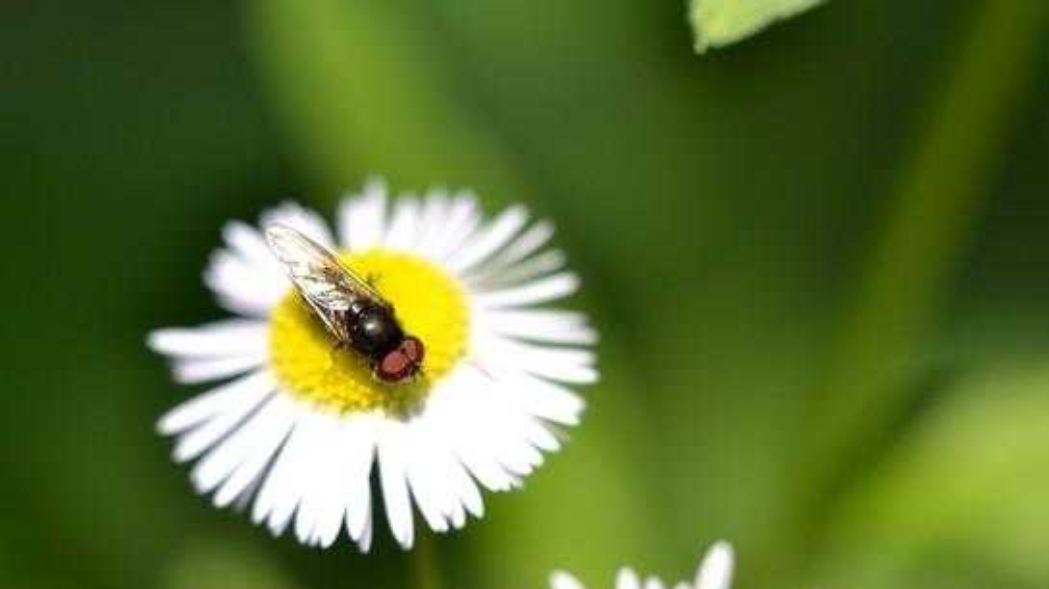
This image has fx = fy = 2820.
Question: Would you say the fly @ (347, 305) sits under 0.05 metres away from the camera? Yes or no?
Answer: No

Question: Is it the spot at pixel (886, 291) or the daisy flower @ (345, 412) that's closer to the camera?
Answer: daisy flower @ (345, 412)

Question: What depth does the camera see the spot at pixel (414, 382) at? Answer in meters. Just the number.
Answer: 0.100

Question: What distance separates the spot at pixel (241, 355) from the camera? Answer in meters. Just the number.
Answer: 0.105

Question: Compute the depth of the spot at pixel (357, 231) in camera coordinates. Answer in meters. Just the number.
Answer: 0.110

